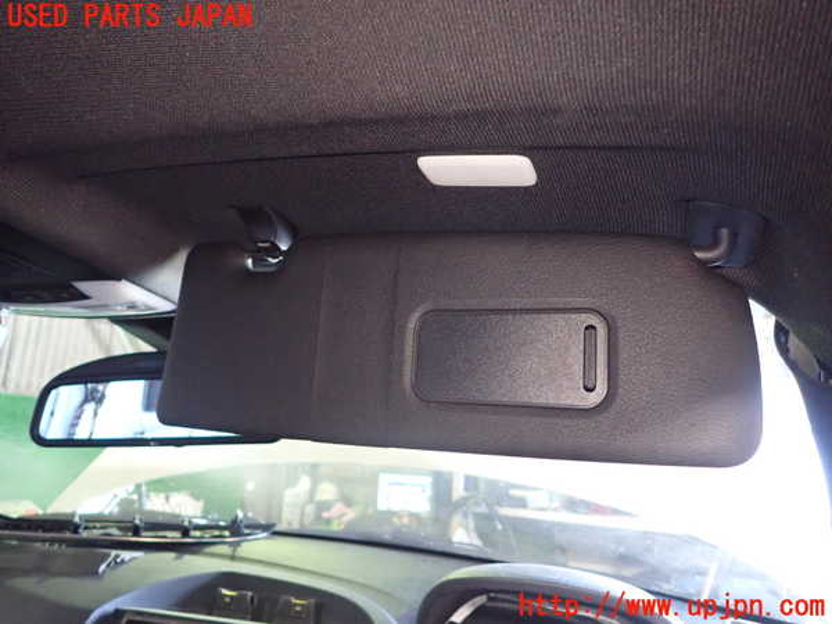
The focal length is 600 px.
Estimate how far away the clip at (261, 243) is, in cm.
48.5
